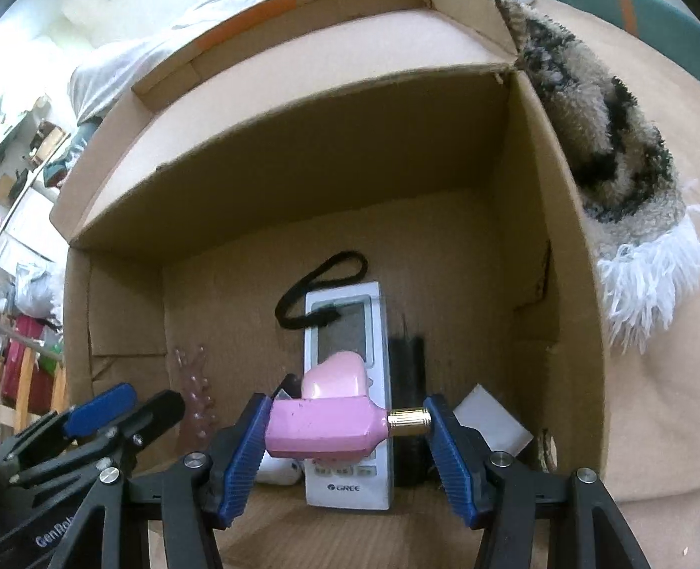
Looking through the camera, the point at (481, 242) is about 17.0 cm away.
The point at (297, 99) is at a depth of 9.9 cm.
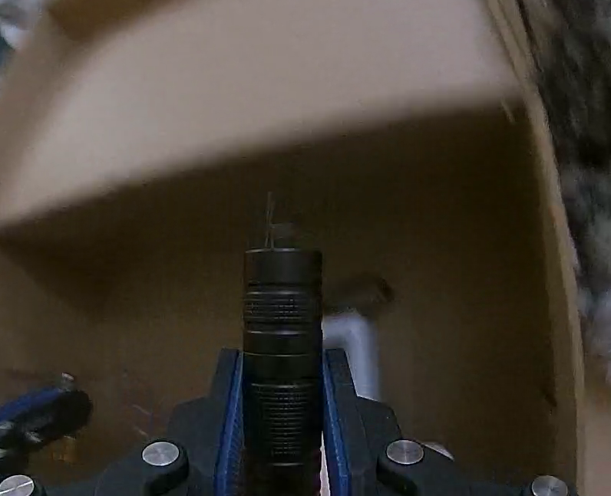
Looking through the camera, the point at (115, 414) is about 28.3 cm away.
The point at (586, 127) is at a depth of 20.8 cm.
